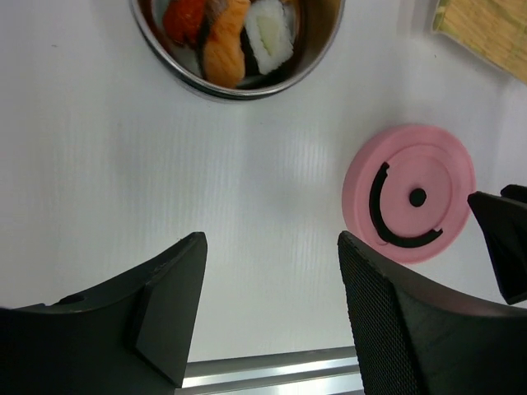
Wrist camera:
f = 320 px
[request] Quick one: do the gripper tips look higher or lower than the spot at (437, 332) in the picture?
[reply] Higher.
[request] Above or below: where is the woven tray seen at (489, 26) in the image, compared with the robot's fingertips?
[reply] Above.
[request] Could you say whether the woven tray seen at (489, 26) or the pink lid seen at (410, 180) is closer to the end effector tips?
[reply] The pink lid.
